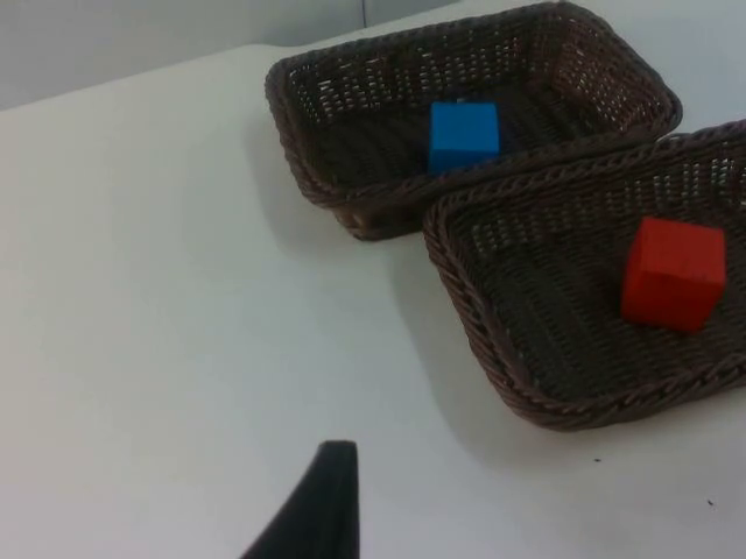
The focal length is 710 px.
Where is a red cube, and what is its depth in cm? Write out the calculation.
Location: (671, 274)
Edge pixels: (667, 327), (684, 223)
Size in the image = sqrt((684 - 667)**2 + (327 - 223)**2) = 105 px
Physical size ~ 6.8 cm
Distance from the camera = focal length * physical size / size in the image = 710 * 6.8 / 105 = 46.0 cm
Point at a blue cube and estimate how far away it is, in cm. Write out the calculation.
Location: (464, 136)
Edge pixels: (429, 138), (499, 138)
Size in the image = 499 - 429 = 70 px
Physical size ~ 5.1 cm
Distance from the camera = focal length * physical size / size in the image = 710 * 5.1 / 70 = 51.7 cm
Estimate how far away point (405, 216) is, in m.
0.53
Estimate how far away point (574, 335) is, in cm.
47.2
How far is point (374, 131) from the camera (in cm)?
62.0
